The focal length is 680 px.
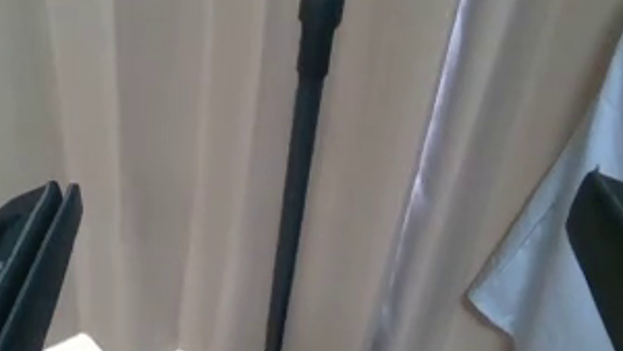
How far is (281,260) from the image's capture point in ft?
2.330

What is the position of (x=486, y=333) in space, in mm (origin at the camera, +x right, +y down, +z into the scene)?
(282, 254, 1099)

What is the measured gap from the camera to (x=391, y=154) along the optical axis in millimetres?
907

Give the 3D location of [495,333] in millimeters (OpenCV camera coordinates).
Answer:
(293, 253, 1092)

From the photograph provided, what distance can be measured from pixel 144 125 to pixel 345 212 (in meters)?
0.308

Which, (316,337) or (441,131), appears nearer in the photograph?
(441,131)

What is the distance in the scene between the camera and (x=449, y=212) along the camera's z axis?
0.941 metres

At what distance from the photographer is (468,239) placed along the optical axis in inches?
39.00

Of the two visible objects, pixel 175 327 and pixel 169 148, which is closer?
pixel 169 148

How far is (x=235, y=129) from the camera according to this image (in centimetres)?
89.5

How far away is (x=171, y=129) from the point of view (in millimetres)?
926

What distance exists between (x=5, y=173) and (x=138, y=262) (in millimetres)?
238

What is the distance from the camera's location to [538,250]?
0.974 meters

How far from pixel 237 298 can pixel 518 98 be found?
0.509 m

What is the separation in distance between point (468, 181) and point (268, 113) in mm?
277

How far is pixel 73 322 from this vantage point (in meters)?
1.205

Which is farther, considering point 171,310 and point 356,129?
point 171,310

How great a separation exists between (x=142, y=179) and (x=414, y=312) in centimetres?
45.7

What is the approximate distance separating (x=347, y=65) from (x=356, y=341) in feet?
1.524

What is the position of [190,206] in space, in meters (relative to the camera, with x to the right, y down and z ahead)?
(-0.181, 0.047, 1.014)

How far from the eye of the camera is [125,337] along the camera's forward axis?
1157mm
